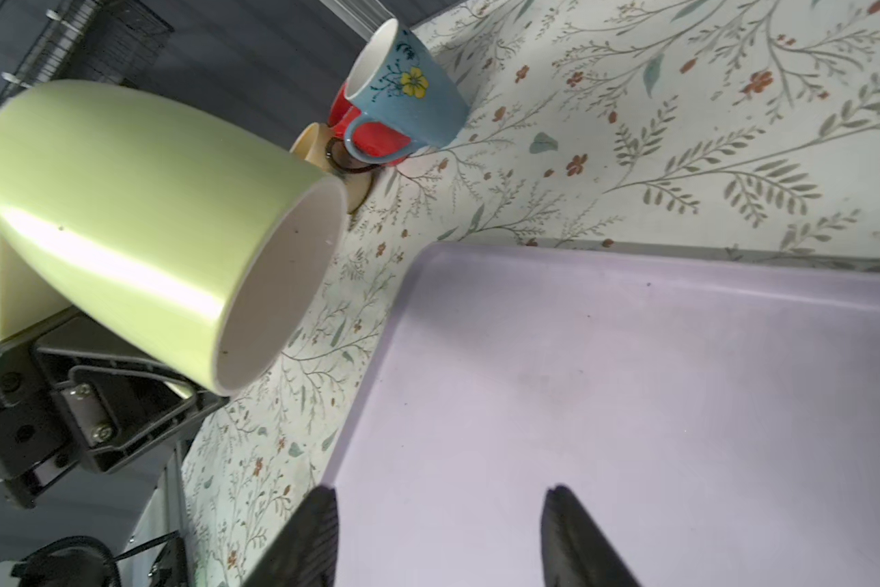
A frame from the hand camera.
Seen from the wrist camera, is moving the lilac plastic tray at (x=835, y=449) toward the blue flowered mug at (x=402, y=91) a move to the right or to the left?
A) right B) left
B
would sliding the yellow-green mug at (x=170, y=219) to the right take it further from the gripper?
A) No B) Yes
A
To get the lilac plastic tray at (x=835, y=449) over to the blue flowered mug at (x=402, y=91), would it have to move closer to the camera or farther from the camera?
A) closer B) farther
B
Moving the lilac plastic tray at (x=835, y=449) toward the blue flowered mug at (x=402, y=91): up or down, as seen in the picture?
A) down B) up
B
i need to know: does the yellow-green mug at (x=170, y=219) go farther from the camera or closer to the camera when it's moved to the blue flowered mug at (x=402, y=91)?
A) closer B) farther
B
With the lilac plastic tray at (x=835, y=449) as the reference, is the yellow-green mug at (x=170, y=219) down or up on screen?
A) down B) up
B
